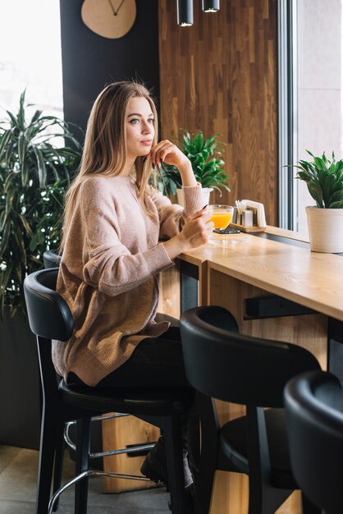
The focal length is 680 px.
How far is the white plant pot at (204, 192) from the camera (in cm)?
302.5
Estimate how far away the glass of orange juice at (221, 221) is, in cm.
259.4
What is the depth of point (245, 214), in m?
2.824
